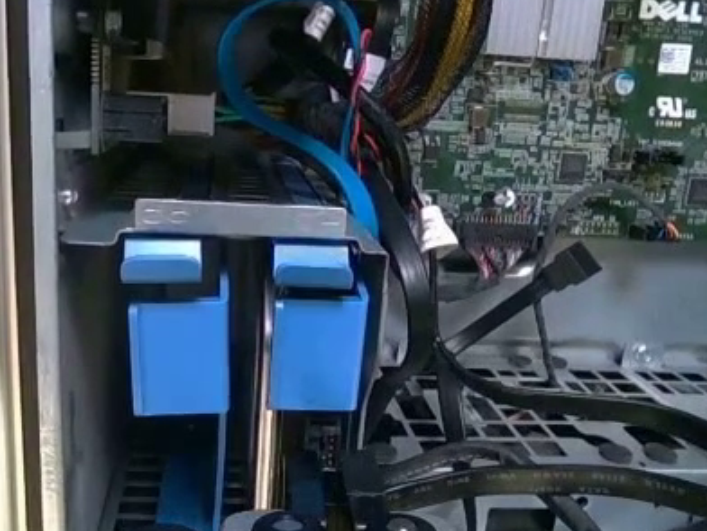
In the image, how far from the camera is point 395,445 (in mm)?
246

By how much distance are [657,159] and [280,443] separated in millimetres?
211

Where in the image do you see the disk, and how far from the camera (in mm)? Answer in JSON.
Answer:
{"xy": [262, 412], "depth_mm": 166}

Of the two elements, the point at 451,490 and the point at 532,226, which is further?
the point at 532,226

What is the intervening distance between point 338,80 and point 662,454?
0.171 meters

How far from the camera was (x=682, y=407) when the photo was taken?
0.304 metres

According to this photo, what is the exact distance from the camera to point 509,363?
0.321 meters

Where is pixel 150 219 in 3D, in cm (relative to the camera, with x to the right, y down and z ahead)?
(-4.2, -0.9, 14.3)

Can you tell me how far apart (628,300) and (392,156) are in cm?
17.9

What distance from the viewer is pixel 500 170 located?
297mm

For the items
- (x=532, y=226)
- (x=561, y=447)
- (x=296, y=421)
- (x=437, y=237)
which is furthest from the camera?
(x=532, y=226)

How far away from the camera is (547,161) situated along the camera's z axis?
0.984 ft

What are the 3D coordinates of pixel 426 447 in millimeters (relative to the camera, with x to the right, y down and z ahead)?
(24, 62, 248)

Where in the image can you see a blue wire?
(228, 69)

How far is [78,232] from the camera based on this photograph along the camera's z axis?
143 millimetres

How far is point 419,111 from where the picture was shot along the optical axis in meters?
0.224

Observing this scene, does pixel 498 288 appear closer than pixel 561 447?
No

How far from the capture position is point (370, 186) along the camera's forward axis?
0.669ft

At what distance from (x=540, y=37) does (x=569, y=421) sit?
0.146 meters
